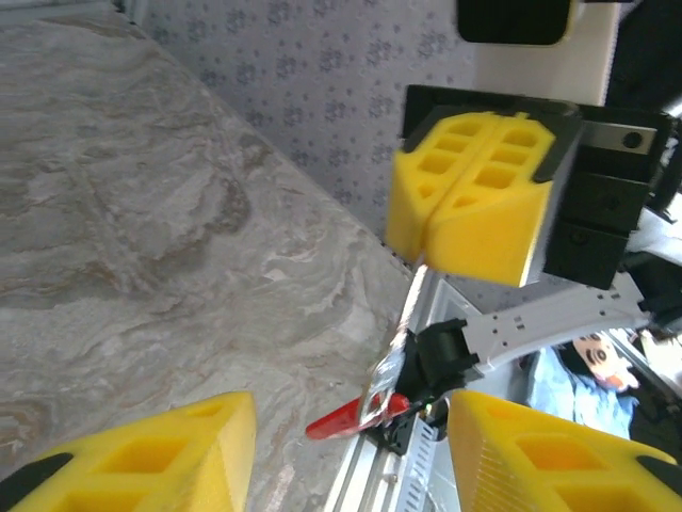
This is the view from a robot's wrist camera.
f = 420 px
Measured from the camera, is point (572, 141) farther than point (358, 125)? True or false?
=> false
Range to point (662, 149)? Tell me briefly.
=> About 14.9 centimetres from the camera.
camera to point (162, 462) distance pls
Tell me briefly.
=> 7.2 centimetres, roughly.
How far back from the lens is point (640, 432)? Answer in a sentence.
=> The camera is 282.3 centimetres from point (640, 432).
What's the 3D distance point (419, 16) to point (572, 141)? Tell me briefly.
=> Close to 60.6 centimetres.
